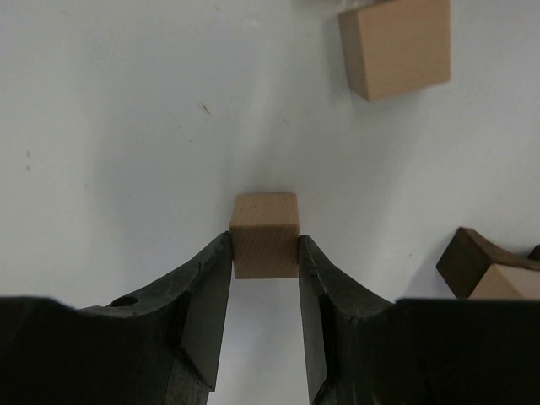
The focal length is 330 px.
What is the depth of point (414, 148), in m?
0.156
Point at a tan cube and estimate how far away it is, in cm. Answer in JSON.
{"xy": [265, 225], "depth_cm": 13.8}
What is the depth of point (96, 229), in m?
0.176
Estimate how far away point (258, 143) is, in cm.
15.4
